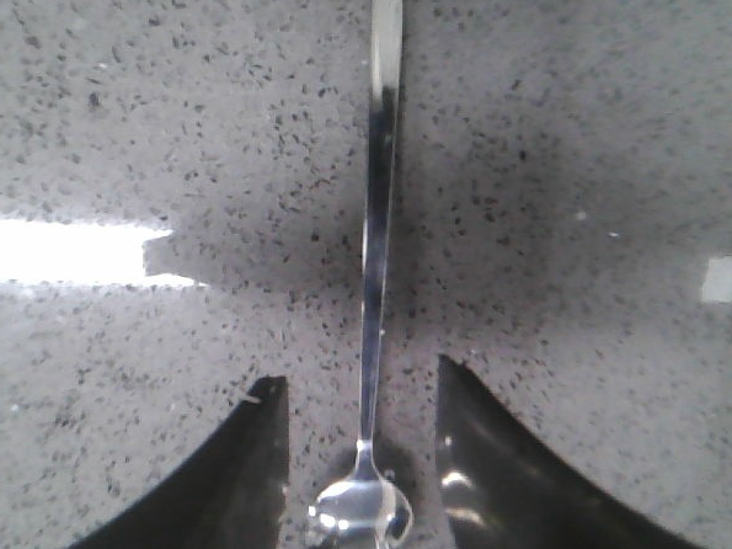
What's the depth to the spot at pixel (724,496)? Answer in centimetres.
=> around 22.5 cm
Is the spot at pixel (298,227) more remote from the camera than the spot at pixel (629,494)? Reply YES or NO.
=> NO
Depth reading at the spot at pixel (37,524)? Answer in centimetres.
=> around 19.1 cm
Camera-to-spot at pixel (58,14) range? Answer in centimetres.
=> around 15.8 cm
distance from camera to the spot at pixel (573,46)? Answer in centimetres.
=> around 17.8 cm
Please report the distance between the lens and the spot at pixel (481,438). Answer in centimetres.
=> around 8.7 cm
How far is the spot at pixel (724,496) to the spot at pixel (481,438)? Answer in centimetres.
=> around 18.6 cm
